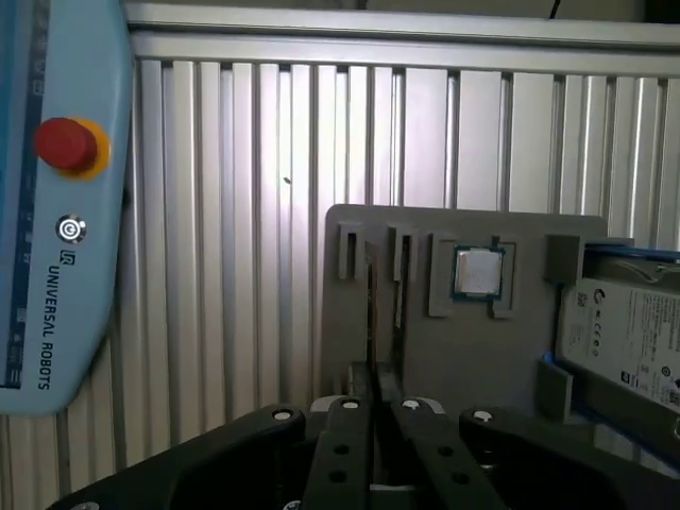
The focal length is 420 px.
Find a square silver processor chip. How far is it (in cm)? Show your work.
Position in the image: (478, 265)
Opposite edges: (476, 295), (479, 248)
Span in pixels = √((479 − 476)² + (295 − 248)²) = 47 px
Physical span ≈ 3.2 cm
Depth = focal length × physical span ÷ span in pixels = 420 × 3.2 ÷ 47 = 28.6 cm
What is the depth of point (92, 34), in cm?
24.6
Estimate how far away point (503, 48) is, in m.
0.295
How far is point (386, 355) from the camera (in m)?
0.298
